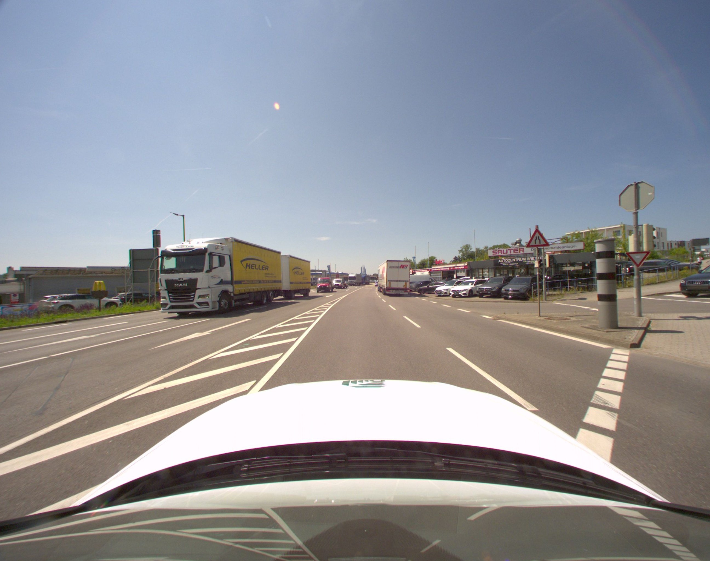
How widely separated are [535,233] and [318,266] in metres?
66.2

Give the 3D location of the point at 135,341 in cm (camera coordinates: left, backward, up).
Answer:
(647, -766, -178)

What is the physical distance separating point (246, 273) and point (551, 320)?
49.5 ft

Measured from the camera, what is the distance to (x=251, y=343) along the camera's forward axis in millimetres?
6859

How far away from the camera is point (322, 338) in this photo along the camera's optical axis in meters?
7.44

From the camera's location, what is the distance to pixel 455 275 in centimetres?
6580

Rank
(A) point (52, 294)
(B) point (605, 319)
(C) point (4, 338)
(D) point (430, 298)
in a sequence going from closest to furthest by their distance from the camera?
(B) point (605, 319), (C) point (4, 338), (D) point (430, 298), (A) point (52, 294)

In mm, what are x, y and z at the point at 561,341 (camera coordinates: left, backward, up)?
(-5152, -6807, -1573)

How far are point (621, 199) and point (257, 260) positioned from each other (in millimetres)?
17880

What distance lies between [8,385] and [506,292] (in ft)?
74.4

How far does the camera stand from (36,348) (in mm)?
7358

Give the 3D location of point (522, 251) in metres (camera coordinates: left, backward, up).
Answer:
(-16.31, -26.66, 2.69)

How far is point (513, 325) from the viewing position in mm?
9418

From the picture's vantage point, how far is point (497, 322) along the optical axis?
1010 centimetres

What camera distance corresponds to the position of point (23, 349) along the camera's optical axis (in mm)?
7313

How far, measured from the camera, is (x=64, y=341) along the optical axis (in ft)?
27.4

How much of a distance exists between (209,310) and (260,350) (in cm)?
795

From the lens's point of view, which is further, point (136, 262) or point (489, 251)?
point (489, 251)

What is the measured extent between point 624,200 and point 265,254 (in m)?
18.6

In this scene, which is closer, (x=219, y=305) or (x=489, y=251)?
(x=219, y=305)

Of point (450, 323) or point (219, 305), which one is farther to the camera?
point (219, 305)

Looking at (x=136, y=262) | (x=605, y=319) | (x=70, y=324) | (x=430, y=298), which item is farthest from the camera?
(x=430, y=298)

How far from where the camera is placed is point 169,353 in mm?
6110
